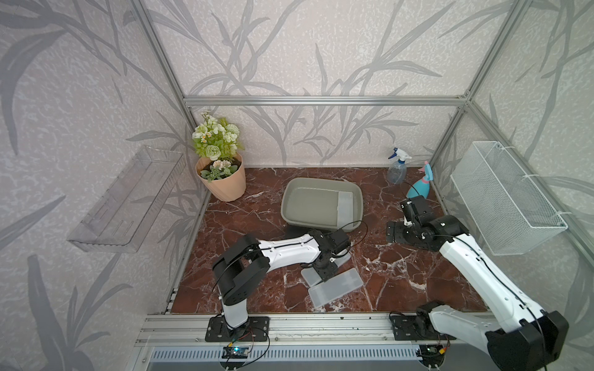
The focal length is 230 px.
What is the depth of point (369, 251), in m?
0.935
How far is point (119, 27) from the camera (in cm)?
67.4
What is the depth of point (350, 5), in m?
0.736
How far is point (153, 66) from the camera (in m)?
0.812
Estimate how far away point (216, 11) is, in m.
0.743
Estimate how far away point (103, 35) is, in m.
0.623
